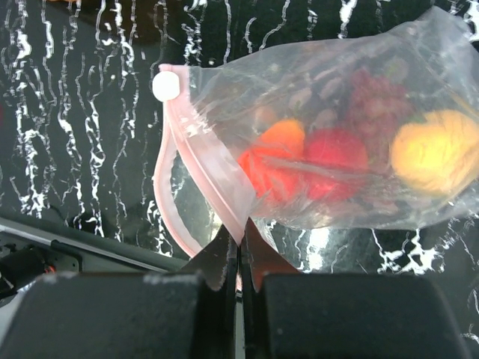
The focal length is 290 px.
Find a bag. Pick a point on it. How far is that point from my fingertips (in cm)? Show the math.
Where the fingertips would meet: pixel (238, 221), depth ≈ 14.9 cm
Bag: pixel (349, 132), depth ≈ 34.1 cm
Ahead = object depth - fingertip depth = 34.1 - 14.9 = 19.2 cm
Right of the fingertips ≈ 12.7 cm
Down from the fingertips ≈ -7.8 cm
Distance = √(ahead² + right² + down²) = √(19.2² + 12.7² + (-7.8)²) = 24.3 cm
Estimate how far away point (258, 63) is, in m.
0.362
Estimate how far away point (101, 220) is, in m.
0.485
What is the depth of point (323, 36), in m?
0.332
